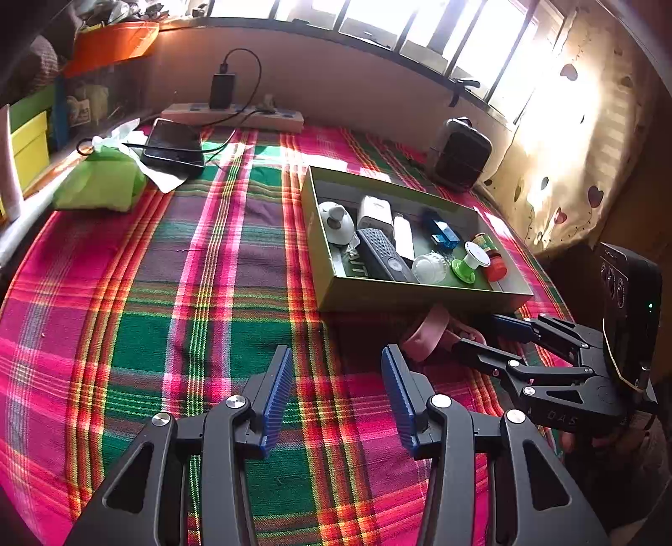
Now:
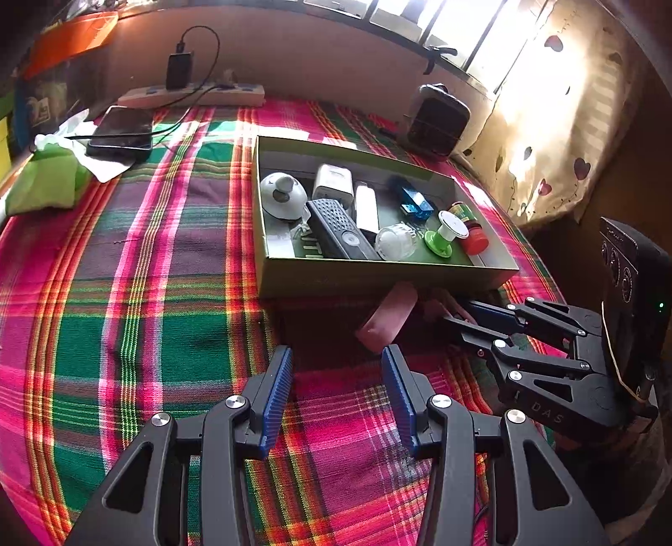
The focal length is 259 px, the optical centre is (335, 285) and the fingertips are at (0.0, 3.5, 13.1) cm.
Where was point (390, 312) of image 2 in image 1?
[431, 327]
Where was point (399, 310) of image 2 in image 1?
[437, 326]
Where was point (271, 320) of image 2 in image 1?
[329, 330]
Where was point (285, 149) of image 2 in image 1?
[332, 180]
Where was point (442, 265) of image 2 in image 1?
[467, 289]
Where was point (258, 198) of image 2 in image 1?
[320, 225]
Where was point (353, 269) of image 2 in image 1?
[399, 290]
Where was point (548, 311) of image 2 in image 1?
[557, 325]
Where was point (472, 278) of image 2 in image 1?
[492, 302]
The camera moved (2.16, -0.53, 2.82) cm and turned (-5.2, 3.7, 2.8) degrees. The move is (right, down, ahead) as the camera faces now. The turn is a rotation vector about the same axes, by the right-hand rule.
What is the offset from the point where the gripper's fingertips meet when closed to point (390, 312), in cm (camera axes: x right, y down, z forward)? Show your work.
Same point in image 1: (431, 327)
Lens distortion: too large to triangulate
Depth by eye ~ 14.2 cm
Right of the camera = (x - centre x) * depth / focal length = (390 - 335) * 14.2 / 259 = 3.0 cm
Down from the camera = (y - centre y) * depth / focal length = (312 - 285) * 14.2 / 259 = 1.5 cm
Offset = (right, down, depth) - fingertips = (3.0, 1.5, 14.2) - (0.0, 3.5, 13.1) = (3.0, -2.0, 1.1) cm
Between the fingers? no
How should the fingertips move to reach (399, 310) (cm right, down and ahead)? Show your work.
Same point in image 1: (437, 326)
Lens distortion: too large to triangulate
Depth by eye ~ 14.6 cm
Right of the camera = (x - centre x) * depth / focal length = (399 - 335) * 14.6 / 259 = 3.6 cm
Down from the camera = (y - centre y) * depth / focal length = (310 - 285) * 14.6 / 259 = 1.4 cm
Offset = (right, down, depth) - fingertips = (3.6, 1.4, 14.6) - (0.0, 3.5, 13.1) = (3.6, -2.1, 1.5) cm
Between the fingers? no
